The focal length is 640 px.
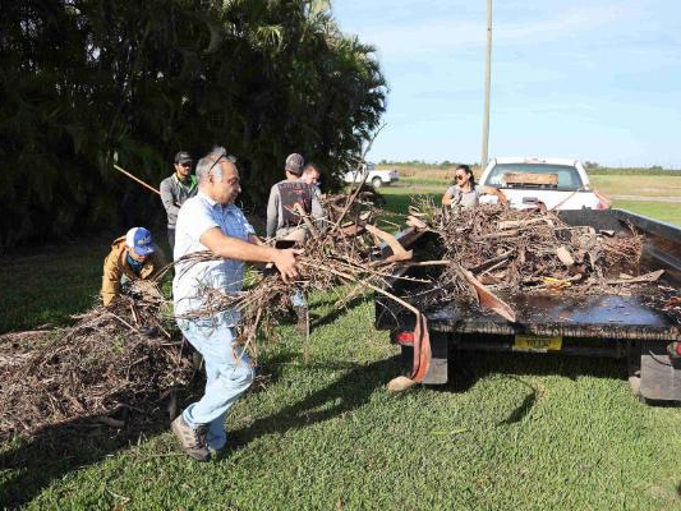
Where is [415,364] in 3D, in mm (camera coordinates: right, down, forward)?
(419, 607, 3544)

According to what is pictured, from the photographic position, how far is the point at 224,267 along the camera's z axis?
3.88m

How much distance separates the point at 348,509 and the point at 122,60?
38.4 ft

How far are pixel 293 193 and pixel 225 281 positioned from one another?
2867 millimetres

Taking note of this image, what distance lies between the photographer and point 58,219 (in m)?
12.4

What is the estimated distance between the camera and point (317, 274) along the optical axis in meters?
3.75

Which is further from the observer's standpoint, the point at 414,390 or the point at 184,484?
the point at 414,390

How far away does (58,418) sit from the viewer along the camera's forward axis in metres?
4.48

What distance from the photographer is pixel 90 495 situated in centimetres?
367

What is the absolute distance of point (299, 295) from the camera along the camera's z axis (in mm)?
4375

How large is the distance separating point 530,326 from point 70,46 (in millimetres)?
10927

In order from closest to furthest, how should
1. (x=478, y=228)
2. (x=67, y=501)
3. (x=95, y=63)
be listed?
(x=67, y=501), (x=478, y=228), (x=95, y=63)

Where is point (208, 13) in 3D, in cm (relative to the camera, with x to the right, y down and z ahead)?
(-284, -523, 1382)

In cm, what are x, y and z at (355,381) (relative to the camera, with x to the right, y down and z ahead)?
(13, 107, 542)

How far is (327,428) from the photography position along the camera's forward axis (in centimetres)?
453

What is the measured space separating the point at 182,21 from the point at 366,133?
11925 millimetres

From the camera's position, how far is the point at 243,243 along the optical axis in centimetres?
353

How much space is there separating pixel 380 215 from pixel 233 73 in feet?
38.3

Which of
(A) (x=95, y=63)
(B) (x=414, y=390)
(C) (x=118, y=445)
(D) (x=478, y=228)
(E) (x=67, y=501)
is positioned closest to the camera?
(E) (x=67, y=501)

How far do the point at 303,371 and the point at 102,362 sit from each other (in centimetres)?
166

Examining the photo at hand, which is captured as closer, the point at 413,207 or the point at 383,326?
the point at 383,326

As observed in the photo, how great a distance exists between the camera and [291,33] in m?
17.0

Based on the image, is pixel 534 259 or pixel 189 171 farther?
pixel 189 171
